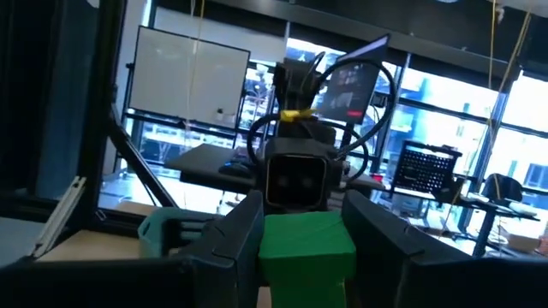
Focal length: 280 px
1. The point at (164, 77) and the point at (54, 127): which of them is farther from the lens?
The point at (164, 77) is the more distant one.
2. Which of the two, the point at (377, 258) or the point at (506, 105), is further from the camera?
The point at (506, 105) lies farther out.
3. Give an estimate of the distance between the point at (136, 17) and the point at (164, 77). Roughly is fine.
0.7 m or so.
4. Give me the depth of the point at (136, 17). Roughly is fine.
Approximately 2.9 m.
